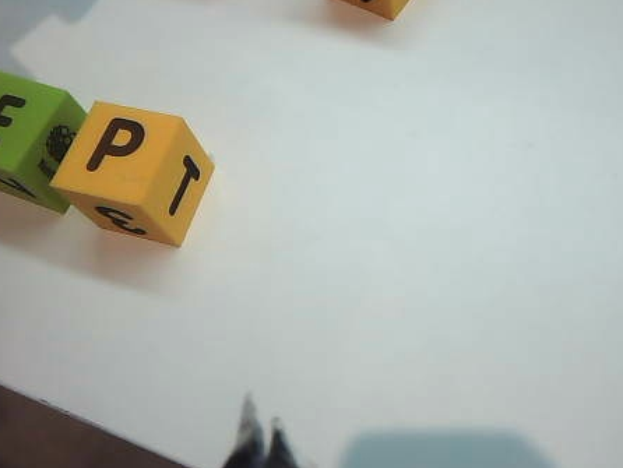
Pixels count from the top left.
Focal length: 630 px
Query: From the viewpoint of this shot, is point (323, 141) under 0.22 m away?
Result: no
Query: Camera distance of point (351, 139) in m? Just the number.
Result: 0.343
Query: What's the distance from my viewpoint to point (120, 118) in m? Just the number.
Result: 0.314
